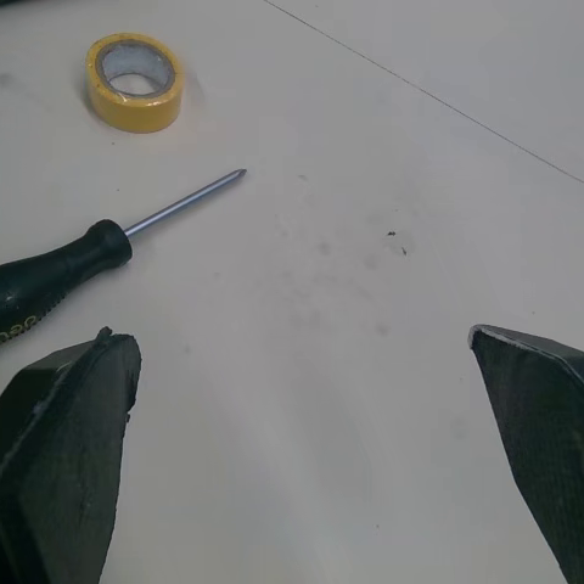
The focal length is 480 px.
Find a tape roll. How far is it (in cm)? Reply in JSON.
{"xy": [124, 54], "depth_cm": 24.0}
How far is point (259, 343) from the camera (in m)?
0.213
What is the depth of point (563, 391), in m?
0.070
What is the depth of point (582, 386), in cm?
6.6
